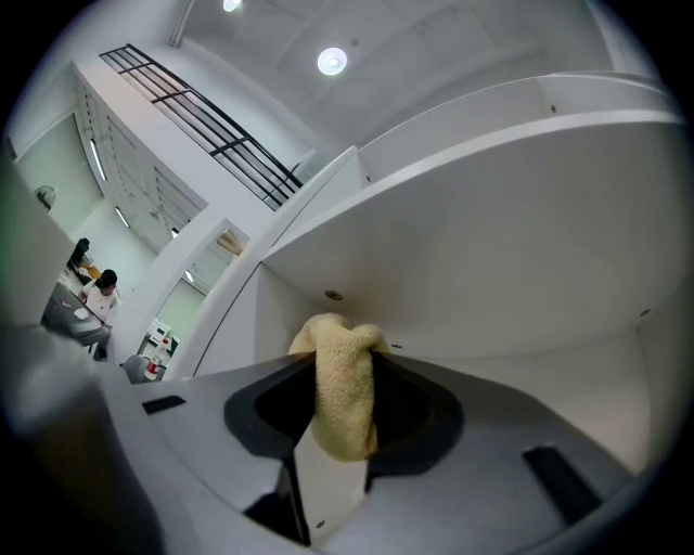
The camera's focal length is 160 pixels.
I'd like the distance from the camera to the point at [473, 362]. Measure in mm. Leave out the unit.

167

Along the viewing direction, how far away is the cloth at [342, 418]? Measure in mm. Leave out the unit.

71

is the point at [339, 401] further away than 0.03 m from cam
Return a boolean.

True

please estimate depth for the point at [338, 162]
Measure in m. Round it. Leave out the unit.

0.24

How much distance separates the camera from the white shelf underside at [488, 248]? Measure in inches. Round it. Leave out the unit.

2

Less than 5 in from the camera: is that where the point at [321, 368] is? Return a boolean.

True

